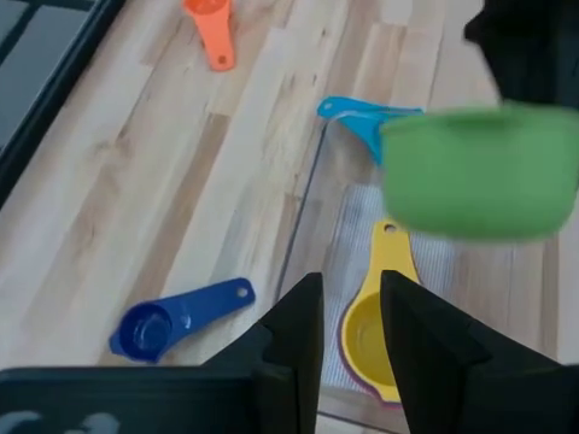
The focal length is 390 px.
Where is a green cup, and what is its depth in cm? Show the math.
Location: (484, 163)
Endpoints: (493, 107), (493, 239)
Size in pixels = 239 - 107 = 132 px
True size ≈ 4.2 cm
Depth = focal length * true size / size in pixels = 390 * 4.2 / 132 = 12.4 cm
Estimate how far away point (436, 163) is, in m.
0.126
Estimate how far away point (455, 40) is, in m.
0.484
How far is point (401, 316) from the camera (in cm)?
8.5
